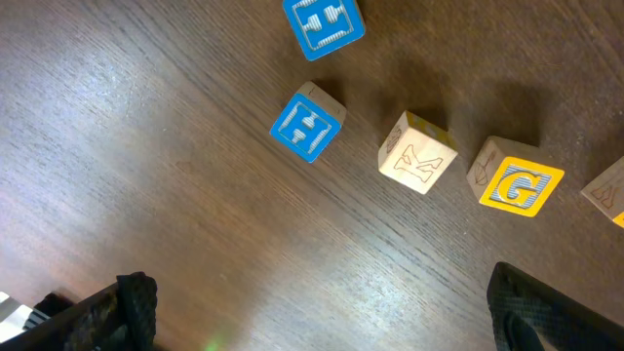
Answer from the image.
How big a vertical shift, in the end effector's frame, aims the gripper at the blue-faced wooden block located at [308, 125]?
Answer: Up: 22 millimetres
Going 57 millimetres along the direction the fingers point: short of the blue-faced wooden block located at [308, 125] still? True or false?
Answer: True
